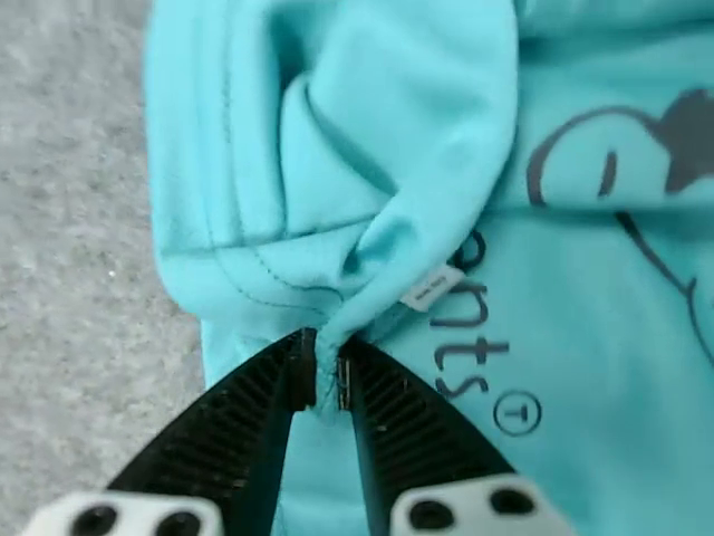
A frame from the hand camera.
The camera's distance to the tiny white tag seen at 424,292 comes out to 11.4 centimetres.
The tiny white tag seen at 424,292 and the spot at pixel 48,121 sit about 10.0 centimetres from each other.
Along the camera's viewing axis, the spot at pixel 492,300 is 11.6 centimetres out.
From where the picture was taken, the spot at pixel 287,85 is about 11.6 centimetres away.
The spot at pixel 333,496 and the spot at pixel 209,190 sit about 8.1 centimetres from each other.
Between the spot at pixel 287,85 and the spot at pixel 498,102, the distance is 4.7 centimetres.
